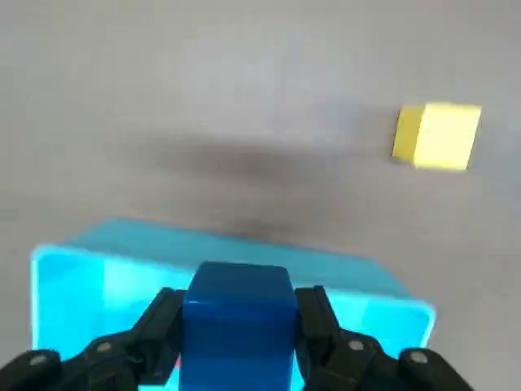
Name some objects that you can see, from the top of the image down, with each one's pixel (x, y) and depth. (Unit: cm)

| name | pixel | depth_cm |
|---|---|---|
| yellow cube | [440, 135] | 26.8 |
| light blue plastic bin | [97, 283] | 33.6 |

